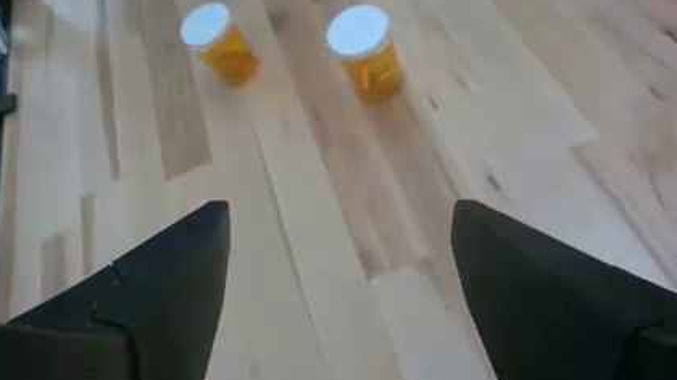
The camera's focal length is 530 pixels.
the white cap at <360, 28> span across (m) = 0.04
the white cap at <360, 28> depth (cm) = 37
